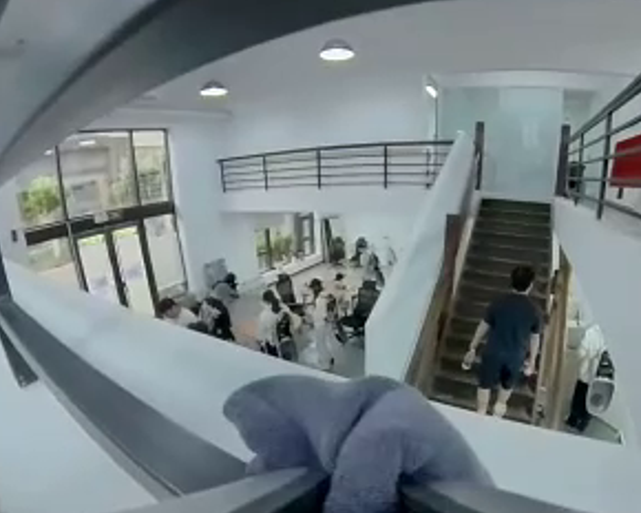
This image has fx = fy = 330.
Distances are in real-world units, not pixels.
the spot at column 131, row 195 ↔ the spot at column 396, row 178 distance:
19.8 ft
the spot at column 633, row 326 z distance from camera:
3.4 ft
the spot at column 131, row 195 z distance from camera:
24.7 ft
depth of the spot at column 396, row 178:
21.8 ft
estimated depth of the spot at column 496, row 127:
22.0 ft
